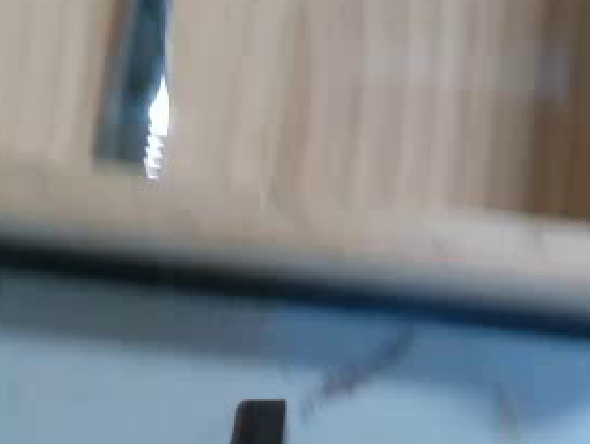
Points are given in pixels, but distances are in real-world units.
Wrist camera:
Query: What is the distance between pixel x=528, y=104 and pixel x=41, y=164, measured point to point? Tell me briefly.
Result: Just about 6.9 inches.
Query: What is the depth value of pixel x=224, y=391? Tell me briefly.
Result: Somewhere near 15.7 inches.
Query: Camera-to-pixel x=151, y=243 range? Tell me briefly.
Result: 12.6 inches or so.
Query: Give me the depth of pixel x=7, y=322. Tell me briefly.
Result: Approximately 15.7 inches.
Query: Any idea how far pixel x=224, y=391 is from pixel x=151, y=243? Tell me briefly.
Result: Somewhere around 3.6 inches.
